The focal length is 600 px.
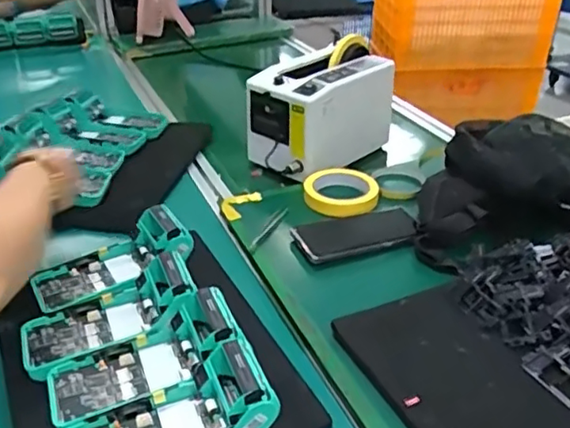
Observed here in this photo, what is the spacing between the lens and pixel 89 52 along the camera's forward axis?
1.58m

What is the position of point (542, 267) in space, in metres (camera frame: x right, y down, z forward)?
(0.266, 0.055, 0.618)

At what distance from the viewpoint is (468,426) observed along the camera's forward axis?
19.43 inches

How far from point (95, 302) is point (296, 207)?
0.31 meters

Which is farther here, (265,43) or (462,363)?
(265,43)

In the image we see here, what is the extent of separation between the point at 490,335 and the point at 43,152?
20.24 inches

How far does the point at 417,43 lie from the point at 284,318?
2309 millimetres

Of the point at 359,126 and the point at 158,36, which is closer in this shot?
the point at 359,126

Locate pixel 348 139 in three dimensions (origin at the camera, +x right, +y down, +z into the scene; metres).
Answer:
(0.102, -0.120, 0.960)

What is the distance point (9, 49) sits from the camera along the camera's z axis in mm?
1536

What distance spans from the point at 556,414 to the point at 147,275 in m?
0.41

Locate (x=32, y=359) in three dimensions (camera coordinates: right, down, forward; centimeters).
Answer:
(-23.9, 13.7, 56.5)

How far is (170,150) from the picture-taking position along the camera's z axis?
100.1 cm

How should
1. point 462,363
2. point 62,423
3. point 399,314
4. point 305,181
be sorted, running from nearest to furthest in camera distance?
point 62,423, point 462,363, point 399,314, point 305,181

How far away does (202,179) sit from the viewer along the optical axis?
96.9 centimetres

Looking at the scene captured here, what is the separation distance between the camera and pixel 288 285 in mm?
679

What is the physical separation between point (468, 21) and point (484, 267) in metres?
2.23

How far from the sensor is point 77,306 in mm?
631

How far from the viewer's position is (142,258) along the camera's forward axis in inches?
27.97

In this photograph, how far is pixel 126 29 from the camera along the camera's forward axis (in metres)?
1.73

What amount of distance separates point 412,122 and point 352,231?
0.54 metres

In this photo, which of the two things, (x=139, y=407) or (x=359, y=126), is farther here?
(x=359, y=126)

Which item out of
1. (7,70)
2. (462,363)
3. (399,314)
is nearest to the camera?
(462,363)
